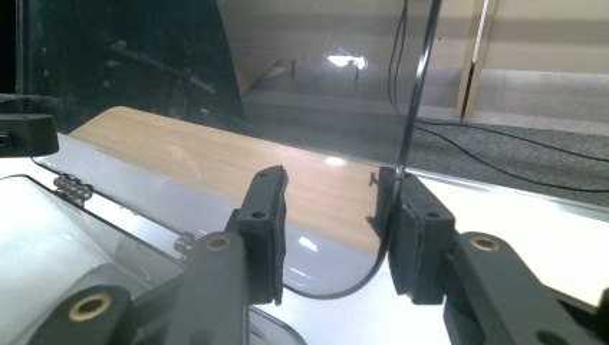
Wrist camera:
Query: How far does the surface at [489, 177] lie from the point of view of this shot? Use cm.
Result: Roughly 109.8 cm from the viewpoint.
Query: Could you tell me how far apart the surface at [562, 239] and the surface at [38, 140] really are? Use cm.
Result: I'd say 34.5 cm.
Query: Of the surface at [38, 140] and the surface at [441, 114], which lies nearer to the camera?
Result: The surface at [38, 140], by the look of it.
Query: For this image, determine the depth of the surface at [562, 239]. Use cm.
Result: I'd say 22.3 cm.
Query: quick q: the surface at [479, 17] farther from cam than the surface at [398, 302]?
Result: Yes
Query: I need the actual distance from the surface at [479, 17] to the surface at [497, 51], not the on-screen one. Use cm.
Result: ~14.3 cm
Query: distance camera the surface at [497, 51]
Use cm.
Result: Roughly 108.9 cm.
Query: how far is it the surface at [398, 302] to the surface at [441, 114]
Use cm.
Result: The distance is about 136.6 cm.
